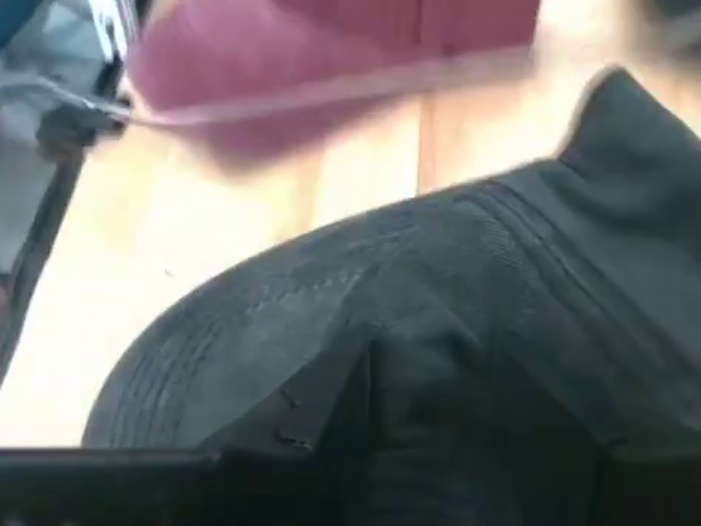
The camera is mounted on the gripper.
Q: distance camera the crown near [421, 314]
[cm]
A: 16.2 centimeters.
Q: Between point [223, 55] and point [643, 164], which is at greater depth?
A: Point [223, 55].
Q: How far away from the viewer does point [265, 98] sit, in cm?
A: 23.3 centimeters.
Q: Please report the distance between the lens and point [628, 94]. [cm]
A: 19.0 centimeters.
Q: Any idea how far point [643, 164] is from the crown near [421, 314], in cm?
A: 10.3 centimeters.
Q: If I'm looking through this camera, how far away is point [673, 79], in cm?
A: 19.4 centimeters.
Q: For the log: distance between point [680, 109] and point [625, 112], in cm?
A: 2.5 centimeters.
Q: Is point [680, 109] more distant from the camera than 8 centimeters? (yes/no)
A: Yes.
